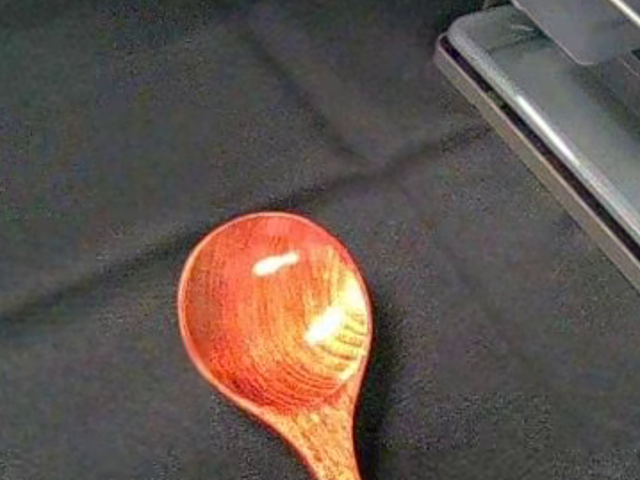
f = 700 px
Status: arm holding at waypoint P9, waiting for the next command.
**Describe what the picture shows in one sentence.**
A glossy reddish-brown wooden spoon lies on a creased black cloth, with part of a dark grey device or gripper at the upper right.

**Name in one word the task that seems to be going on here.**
Grasping

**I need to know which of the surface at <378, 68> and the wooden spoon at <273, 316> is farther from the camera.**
the surface at <378, 68>

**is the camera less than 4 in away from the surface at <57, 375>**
no

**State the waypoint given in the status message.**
Waypoint P9

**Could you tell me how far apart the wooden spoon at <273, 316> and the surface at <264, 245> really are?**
0.9 in

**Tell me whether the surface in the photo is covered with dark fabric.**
Yes, the surface is covered with dark, slightly creased fabric.

